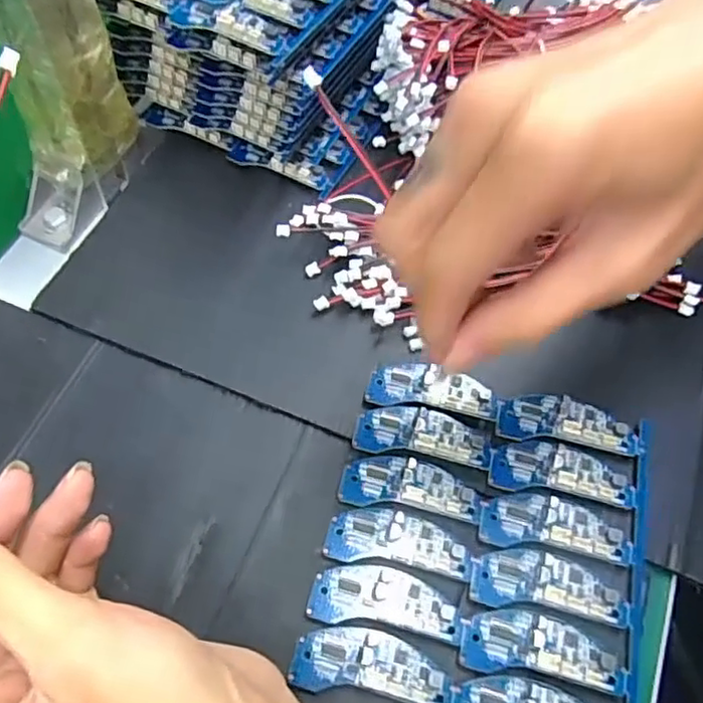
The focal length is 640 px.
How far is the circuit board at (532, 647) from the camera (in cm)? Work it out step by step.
Opposite edges: (459, 644), (626, 673)
Physical span: about 6.9 cm
Apparent span = sqrt((626 - 459)^2 + (673 - 644)^2) = 169 px
Distance = focal length * physical span / apparent span = 640 * 6.9 / 169 = 26.1 cm
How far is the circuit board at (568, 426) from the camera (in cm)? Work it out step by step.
Opposite edges: (495, 414), (640, 435)
Physical span: about 7.0 cm
Apparent span = sqrt((640 - 495)^2 + (435 - 414)^2) = 147 px
Distance = focal length * physical span / apparent span = 640 * 7.0 / 147 = 30.5 cm
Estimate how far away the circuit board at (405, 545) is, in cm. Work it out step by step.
Opposite edges: (327, 529), (469, 552)
Physical span: about 6.4 cm
Apparent span = sqrt((469 - 327)^2 + (552 - 529)^2) = 144 px
Distance = focal length * physical span / apparent span = 640 * 6.4 / 144 = 28.4 cm
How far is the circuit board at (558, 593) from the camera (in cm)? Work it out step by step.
Opposite edges: (469, 576), (627, 601)
Physical span: about 6.8 cm
Apparent span = sqrt((627 - 469)^2 + (601 - 576)^2) = 160 px
Distance = focal length * physical span / apparent span = 640 * 6.8 / 160 = 27.2 cm
